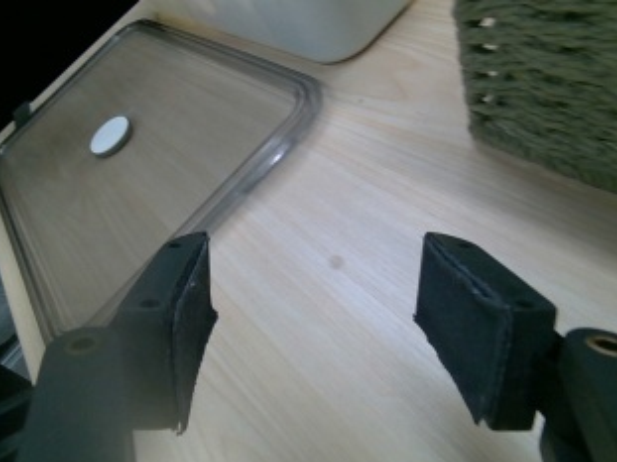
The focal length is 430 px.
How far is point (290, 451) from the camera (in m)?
0.15
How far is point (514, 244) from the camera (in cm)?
15.2
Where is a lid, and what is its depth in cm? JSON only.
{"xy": [173, 119], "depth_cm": 29.5}
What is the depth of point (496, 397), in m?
0.07
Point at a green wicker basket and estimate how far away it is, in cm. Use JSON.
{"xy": [580, 68], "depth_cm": 12.1}
